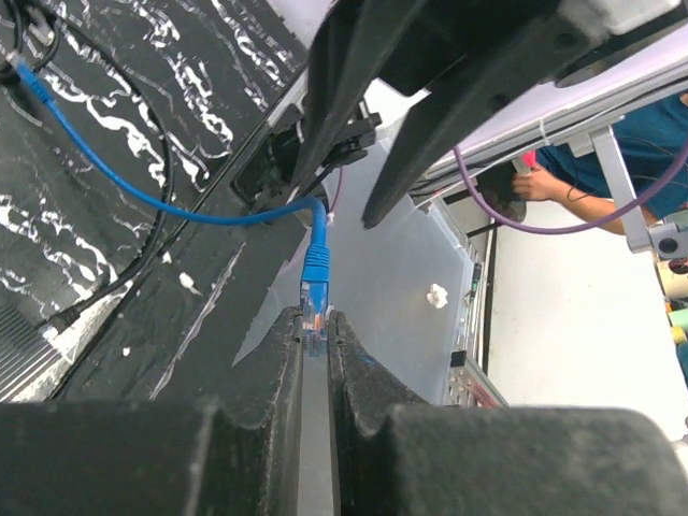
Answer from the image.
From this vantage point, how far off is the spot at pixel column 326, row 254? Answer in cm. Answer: 16.3 cm.
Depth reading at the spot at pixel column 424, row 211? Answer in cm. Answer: 90.2 cm.
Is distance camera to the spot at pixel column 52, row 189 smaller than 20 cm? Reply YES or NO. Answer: NO.
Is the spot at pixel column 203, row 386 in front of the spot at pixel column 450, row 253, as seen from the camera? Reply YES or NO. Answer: YES.
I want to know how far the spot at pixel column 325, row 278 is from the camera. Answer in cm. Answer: 15.2 cm.
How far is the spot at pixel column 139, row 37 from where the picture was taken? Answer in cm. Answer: 47.8 cm.
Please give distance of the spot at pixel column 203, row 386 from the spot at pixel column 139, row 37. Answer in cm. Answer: 36.6 cm.
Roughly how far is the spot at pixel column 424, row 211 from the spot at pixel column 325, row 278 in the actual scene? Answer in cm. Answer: 77.3 cm.
